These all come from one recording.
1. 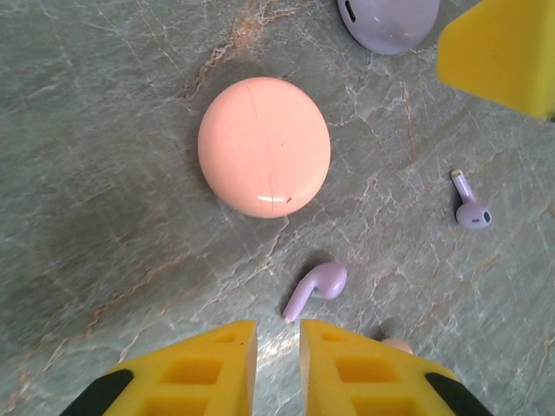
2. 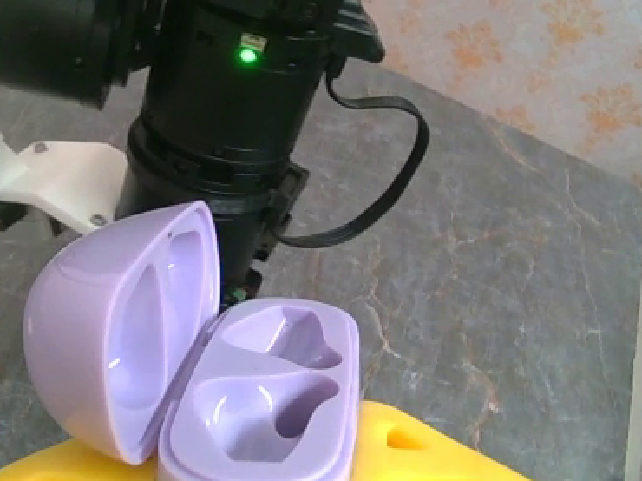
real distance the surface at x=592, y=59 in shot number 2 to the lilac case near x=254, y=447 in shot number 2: 658 millimetres
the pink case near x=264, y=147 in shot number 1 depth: 112 millimetres
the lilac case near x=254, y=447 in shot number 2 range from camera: 78 millimetres
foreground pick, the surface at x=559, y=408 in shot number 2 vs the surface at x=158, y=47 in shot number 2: the surface at x=158, y=47 in shot number 2
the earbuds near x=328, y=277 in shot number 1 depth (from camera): 140 millimetres
